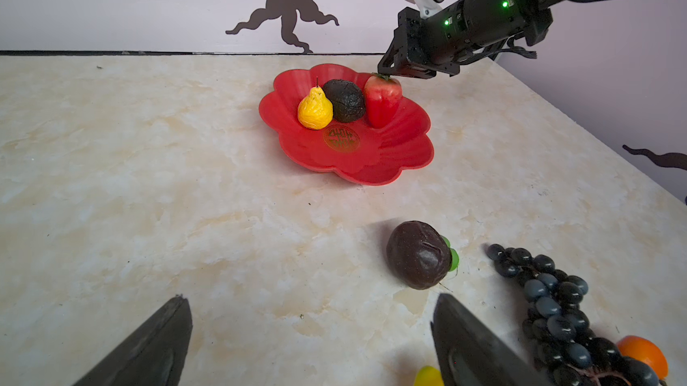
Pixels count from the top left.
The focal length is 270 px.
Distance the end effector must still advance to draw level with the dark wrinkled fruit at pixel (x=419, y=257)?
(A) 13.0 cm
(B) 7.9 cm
A
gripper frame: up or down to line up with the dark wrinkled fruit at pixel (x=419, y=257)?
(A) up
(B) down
B
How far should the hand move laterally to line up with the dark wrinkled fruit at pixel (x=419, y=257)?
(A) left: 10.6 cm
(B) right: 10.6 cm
B
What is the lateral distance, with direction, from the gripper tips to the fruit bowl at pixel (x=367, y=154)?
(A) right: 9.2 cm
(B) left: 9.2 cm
A
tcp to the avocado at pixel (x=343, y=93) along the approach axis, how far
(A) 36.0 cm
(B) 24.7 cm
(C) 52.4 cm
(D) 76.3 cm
A
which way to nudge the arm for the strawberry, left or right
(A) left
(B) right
B
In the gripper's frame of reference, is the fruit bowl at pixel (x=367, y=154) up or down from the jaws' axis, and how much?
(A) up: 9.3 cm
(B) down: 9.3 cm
B
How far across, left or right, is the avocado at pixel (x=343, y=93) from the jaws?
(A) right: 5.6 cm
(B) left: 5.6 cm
A
